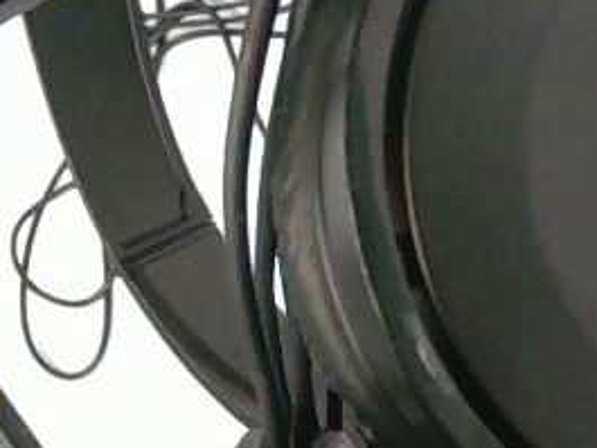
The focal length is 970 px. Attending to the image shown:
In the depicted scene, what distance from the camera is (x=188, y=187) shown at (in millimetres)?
205

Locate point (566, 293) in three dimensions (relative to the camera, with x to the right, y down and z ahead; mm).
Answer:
(28, 7, 101)

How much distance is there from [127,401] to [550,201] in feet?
1.304

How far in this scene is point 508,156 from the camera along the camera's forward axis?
102mm

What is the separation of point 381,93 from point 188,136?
0.397 metres

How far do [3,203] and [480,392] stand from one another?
0.471 meters

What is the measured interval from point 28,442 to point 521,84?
0.452 m

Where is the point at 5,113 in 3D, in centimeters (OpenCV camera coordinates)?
(-16.2, -6.0, 54.6)

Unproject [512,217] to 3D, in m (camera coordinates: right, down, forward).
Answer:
(0.022, -0.001, 0.101)

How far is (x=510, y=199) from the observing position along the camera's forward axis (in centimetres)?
10.1

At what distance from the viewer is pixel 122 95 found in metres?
0.200

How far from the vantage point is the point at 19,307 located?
0.510 metres

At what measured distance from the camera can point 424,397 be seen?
3.84 inches

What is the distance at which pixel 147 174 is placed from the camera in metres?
0.203

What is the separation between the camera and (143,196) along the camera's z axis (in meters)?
0.203

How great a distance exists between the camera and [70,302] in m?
0.496
